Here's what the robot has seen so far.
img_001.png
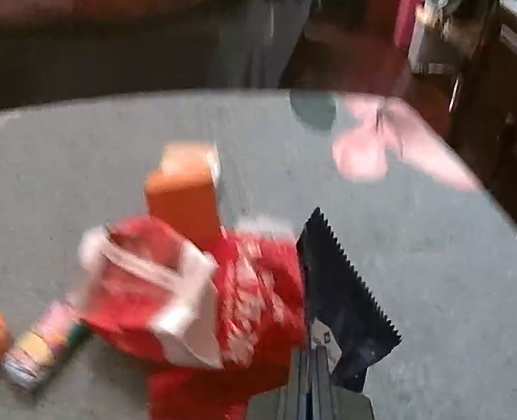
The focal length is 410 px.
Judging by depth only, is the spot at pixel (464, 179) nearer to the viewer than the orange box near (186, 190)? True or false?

False.

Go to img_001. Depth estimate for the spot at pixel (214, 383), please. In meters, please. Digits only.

0.152

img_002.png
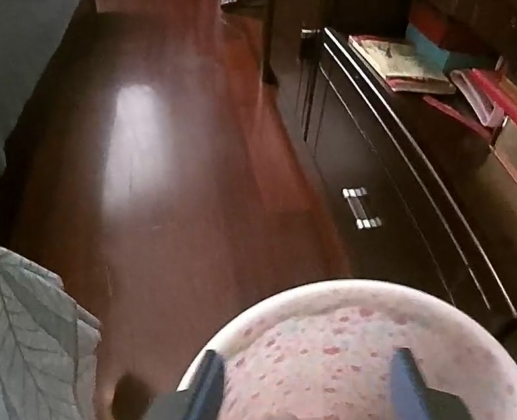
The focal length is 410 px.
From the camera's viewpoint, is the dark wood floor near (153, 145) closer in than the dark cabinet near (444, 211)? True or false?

False.

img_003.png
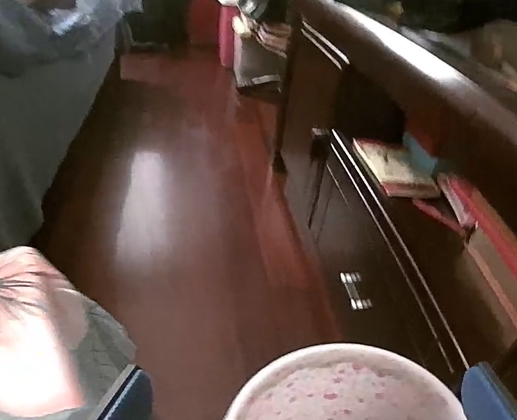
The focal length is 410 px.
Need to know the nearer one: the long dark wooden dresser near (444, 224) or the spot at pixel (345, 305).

long dark wooden dresser near (444, 224)

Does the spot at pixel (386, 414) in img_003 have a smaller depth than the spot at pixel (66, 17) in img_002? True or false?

True.

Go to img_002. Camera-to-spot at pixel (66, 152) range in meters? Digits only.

1.027

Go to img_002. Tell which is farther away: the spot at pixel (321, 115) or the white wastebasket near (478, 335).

spot at pixel (321, 115)

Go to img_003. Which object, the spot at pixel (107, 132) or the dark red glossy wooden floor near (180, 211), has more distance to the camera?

spot at pixel (107, 132)

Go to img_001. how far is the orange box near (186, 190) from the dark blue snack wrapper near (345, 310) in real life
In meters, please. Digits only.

0.108

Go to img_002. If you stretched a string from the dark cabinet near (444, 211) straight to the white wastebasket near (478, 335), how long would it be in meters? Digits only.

0.211

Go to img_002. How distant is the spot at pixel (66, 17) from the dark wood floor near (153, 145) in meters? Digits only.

0.638

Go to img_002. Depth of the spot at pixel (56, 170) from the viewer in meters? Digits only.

0.978

